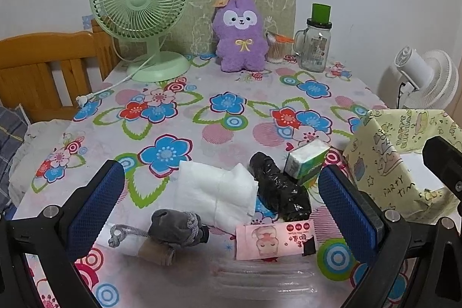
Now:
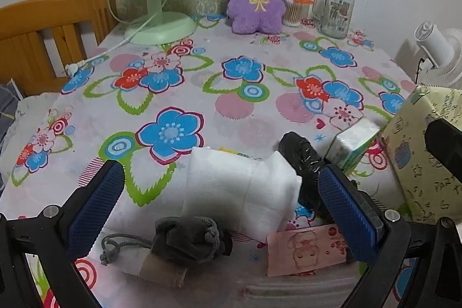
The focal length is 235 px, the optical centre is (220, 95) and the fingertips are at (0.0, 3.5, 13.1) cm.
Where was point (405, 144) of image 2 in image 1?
[360, 159]
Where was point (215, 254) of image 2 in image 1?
[195, 238]
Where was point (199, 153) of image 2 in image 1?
[185, 165]
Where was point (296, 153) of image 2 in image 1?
[260, 167]
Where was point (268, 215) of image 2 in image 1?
[236, 211]
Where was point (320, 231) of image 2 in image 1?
[279, 227]
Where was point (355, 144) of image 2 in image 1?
[304, 159]
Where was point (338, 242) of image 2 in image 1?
[296, 236]
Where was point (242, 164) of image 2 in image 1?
[214, 172]
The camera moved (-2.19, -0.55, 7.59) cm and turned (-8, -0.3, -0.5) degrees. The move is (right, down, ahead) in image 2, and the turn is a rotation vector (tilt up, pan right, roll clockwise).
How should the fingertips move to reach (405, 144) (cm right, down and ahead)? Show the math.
Same point in image 1: (360, 159)
Lens distortion: too large to triangulate
Depth by eye ≈ 20.7 cm
Right of the camera ≈ 21.7 cm
Down from the camera ≈ 5.7 cm
Offset = (right, down, depth) - fingertips = (21.7, 5.7, 20.7) - (0.0, 3.5, 13.1) = (21.7, 2.2, 7.6) cm
Between the fingers? no
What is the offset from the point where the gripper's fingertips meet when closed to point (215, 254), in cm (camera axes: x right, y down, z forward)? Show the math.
Same point in image 1: (195, 238)
Lens distortion: significant, but it mostly cancels in the depth
With the camera's turn undone = (195, 238) rotated by (8, 0.3, 0.5) degrees = (197, 196)
Shift in y = 196 - 254 = -58 px
Pixels from centre = 196 - 95 = 101 px
Depth = (focal length * move down - pixels from centre * move ahead) / shift = (235 * (-0.55) - 101 * 7.59) / (-58) = (-129.25 - 766.59) / (-58) = -895.84 / (-58) = 15.4 cm
Right of the camera ≈ -0.4 cm
Down from the camera ≈ 12.5 cm
Offset = (right, down, depth) - fingertips = (-0.4, 12.5, 15.4) - (0.0, 3.5, 13.1) = (-0.4, 9.0, 2.3) cm
Between the fingers? no
